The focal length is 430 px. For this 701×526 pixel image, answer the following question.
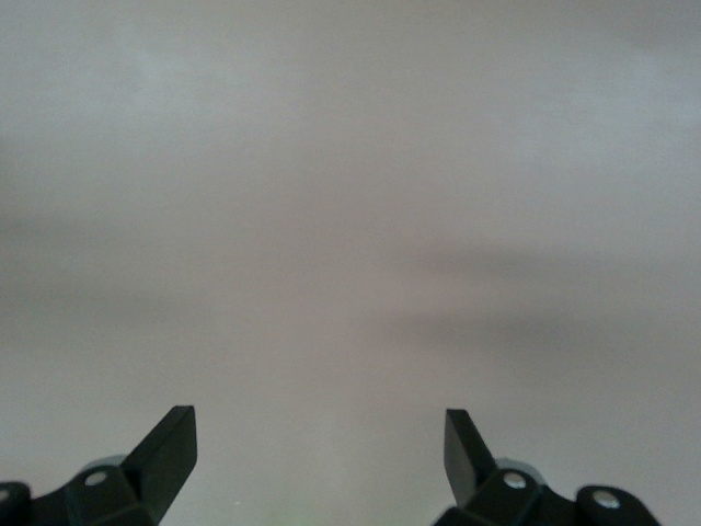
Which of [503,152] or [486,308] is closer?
[503,152]

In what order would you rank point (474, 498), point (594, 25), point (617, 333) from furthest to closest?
point (617, 333), point (594, 25), point (474, 498)

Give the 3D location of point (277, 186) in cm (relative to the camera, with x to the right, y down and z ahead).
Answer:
(-8.6, -8.9, 48.3)

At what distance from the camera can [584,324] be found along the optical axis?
1.725 feet

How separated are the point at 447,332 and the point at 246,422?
0.936 ft

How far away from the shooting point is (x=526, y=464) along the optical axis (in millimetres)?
569

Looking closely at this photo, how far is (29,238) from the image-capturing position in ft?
1.623

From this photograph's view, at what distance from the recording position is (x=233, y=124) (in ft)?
1.532

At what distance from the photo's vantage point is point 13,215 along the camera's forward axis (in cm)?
48.9

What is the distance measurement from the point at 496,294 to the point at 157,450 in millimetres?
459

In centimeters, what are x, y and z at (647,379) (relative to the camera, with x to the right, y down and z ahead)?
(38.2, 14.9, 54.4)

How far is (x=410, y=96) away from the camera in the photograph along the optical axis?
1.516 feet

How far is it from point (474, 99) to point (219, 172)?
0.296 meters

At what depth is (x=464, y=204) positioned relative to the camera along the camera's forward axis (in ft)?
1.608

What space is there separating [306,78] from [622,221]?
40.1 centimetres

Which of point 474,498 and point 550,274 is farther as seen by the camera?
point 550,274

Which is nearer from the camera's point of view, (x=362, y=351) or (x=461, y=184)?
(x=461, y=184)

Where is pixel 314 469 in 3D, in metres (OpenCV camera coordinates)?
(-0.052, 0.278, 0.572)

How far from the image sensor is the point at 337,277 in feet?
1.671

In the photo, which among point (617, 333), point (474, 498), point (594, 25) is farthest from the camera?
point (617, 333)

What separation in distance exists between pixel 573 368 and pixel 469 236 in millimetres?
225

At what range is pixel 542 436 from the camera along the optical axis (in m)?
0.562

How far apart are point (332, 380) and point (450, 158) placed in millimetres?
307
